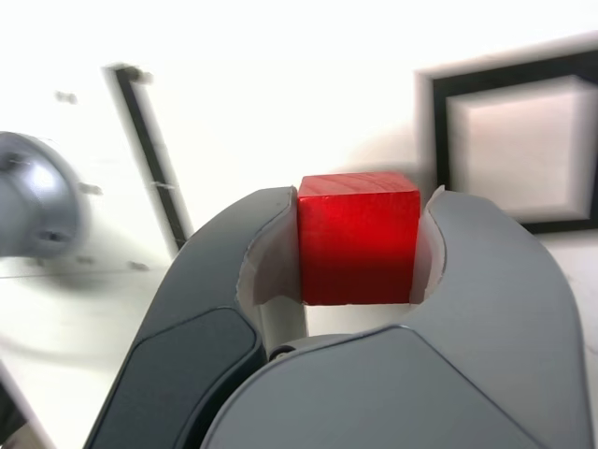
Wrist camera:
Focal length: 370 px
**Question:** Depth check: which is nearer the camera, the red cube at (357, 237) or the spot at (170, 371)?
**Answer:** the spot at (170, 371)

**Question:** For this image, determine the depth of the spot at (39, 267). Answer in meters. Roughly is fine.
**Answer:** 0.33 meters, roughly.

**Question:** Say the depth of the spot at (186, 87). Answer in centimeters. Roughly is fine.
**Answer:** That's 23 centimeters.

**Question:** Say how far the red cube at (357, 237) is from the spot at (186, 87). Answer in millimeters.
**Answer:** ~171 millimeters

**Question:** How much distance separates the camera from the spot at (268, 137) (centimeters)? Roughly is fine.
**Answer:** I'd estimate 23 centimeters.

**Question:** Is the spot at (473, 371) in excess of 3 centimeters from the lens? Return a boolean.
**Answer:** True

